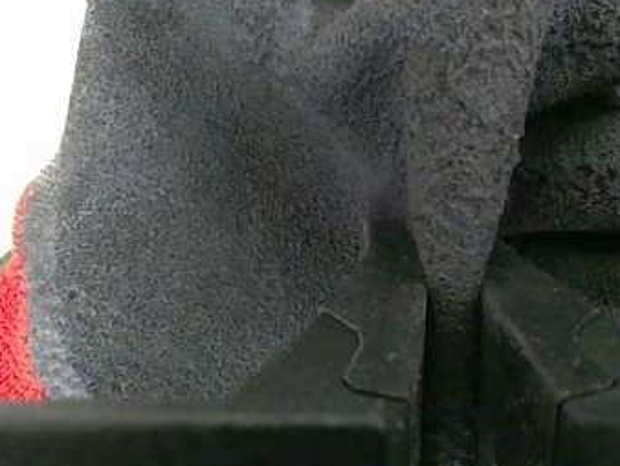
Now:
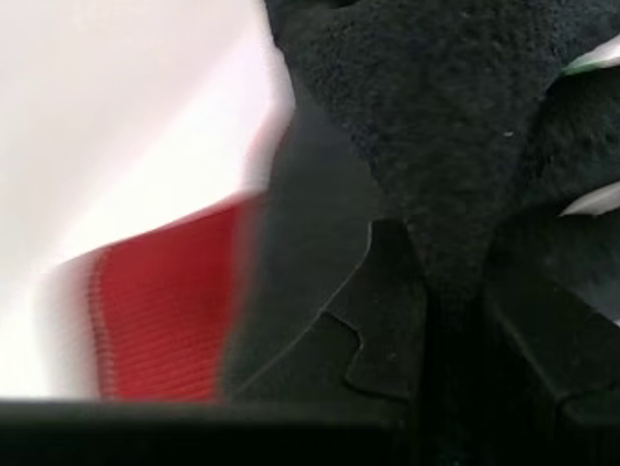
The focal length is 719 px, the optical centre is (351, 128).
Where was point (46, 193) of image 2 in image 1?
out of view
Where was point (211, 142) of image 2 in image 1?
out of view
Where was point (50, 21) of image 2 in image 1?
out of view
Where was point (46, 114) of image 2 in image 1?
out of view
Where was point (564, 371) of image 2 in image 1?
on the gripper
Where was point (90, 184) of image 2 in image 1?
out of view
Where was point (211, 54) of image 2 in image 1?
out of view
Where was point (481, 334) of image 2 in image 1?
on the gripper
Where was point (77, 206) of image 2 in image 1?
out of view
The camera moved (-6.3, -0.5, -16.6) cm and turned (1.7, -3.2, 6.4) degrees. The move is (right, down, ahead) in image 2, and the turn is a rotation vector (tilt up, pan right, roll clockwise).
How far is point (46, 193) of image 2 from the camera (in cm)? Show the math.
In image 1: out of view, so can't triangulate
Estimated depth ≈ 30.0 cm
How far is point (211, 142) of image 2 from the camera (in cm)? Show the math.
In image 1: out of view, so can't triangulate
Estimated depth ≈ 29.2 cm
